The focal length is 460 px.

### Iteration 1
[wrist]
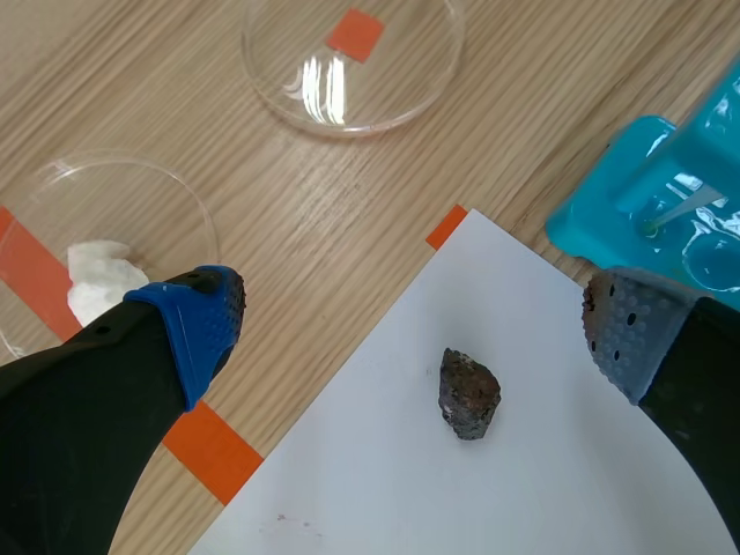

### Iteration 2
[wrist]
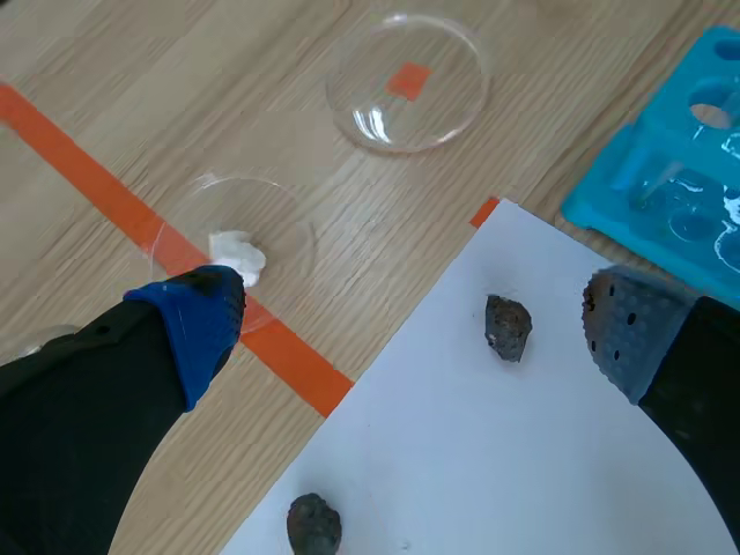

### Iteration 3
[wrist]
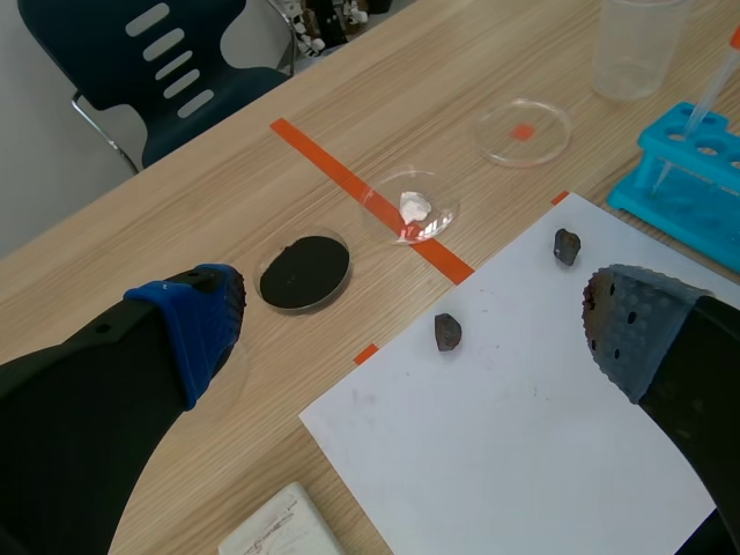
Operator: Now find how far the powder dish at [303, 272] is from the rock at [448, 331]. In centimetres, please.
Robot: Straight line: 14.7 cm.
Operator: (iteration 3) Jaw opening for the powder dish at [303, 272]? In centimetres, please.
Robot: Looks like 9.1 cm.
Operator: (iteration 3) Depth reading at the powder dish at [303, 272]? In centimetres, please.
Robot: About 40.8 cm from the camera.
